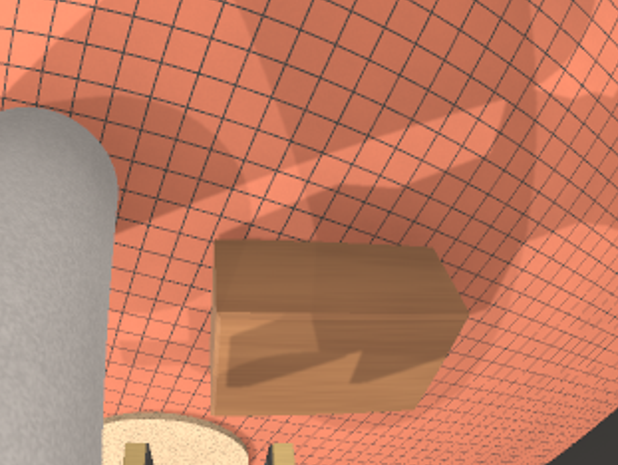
- Hey, which is nearer the camera, the block at (326, 326) or the coaster at (177, 452)?
- The block.
- I want to know how far the surface at (58, 60) is from the camera.
- About 10.5 cm.
- Measure how far the surface at (320, 159) and the coaster at (177, 452) are from each other.
- About 17.3 cm.
- Say which is more distant from the camera: the surface at (362, 104) or the surface at (601, 398).
- The surface at (601, 398).
- the depth at the surface at (390, 231)?
- About 15.9 cm.
- Give the depth of the surface at (320, 159) relative to the camera.
- About 13.9 cm.
- quick q: the surface at (229, 279) under 9 cm from the cam? True or false?
- False.
- Tell me how far into the scene the surface at (448, 114) sits, measured from the camera.
- About 13.7 cm.
